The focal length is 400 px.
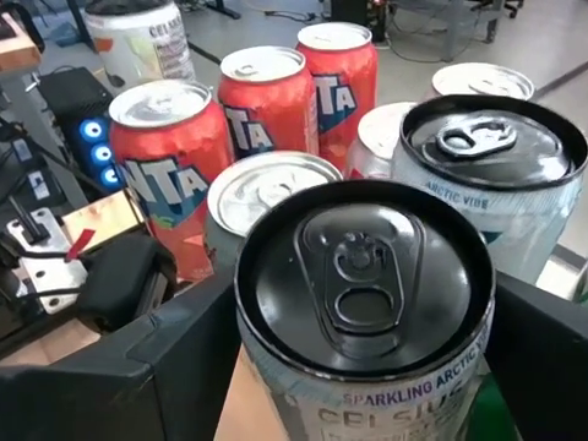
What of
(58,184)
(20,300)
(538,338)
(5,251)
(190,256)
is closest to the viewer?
(538,338)

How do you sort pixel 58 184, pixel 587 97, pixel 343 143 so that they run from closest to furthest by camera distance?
pixel 343 143 < pixel 58 184 < pixel 587 97

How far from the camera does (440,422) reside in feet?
0.263

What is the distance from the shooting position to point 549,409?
0.070m

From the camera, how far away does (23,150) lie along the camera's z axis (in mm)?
1806

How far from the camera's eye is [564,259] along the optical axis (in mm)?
1460

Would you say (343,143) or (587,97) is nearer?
(343,143)

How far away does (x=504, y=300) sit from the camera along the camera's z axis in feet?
0.273

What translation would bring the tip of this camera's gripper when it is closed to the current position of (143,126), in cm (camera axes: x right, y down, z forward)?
(-9.5, -6.5, 9.8)

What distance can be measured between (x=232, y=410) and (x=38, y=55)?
47.84 inches

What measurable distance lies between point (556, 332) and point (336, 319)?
4.0 centimetres

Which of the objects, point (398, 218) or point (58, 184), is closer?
point (398, 218)

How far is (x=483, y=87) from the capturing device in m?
0.207

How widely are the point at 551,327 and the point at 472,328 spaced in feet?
0.046

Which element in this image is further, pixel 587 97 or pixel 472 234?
pixel 587 97

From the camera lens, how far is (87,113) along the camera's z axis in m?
1.667

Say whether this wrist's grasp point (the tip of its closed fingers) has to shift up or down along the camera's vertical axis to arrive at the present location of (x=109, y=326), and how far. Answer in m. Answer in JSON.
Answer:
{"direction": "down", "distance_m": 0.026}

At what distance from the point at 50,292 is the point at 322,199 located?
1.451ft

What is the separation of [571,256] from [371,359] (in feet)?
5.789

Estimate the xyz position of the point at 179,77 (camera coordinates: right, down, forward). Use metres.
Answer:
(-0.077, -0.097, 0.274)

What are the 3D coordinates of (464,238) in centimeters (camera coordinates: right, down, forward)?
(3.7, 0.4, 8.4)

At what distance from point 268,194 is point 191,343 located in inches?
3.57

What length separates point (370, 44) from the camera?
0.925 ft

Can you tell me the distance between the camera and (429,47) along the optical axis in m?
3.090

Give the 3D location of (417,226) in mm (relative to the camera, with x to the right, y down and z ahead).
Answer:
(28, 1, 89)

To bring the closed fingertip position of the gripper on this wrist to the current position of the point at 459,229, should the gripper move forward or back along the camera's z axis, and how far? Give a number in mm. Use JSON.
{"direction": "back", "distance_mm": 23}

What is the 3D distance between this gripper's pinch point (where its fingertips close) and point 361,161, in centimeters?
8.5
